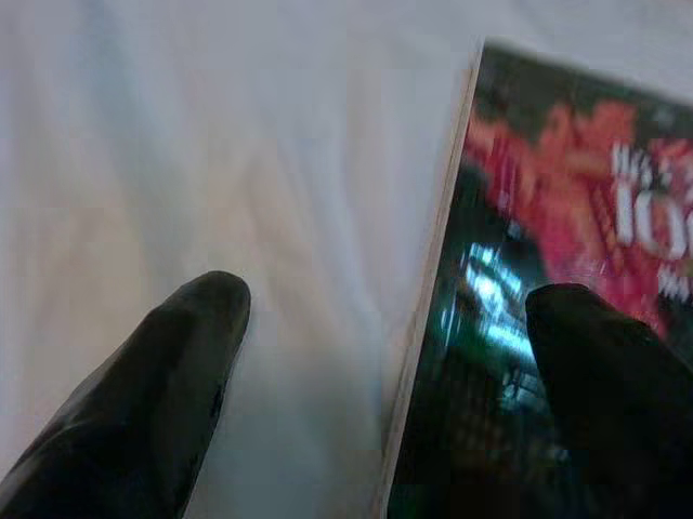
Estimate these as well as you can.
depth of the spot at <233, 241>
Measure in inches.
5.0
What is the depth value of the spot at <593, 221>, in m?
0.143
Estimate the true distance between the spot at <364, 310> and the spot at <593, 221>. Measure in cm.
8.3
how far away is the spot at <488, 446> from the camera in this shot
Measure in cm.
9.9
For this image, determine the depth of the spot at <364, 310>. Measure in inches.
4.8
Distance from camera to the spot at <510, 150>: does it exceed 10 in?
No
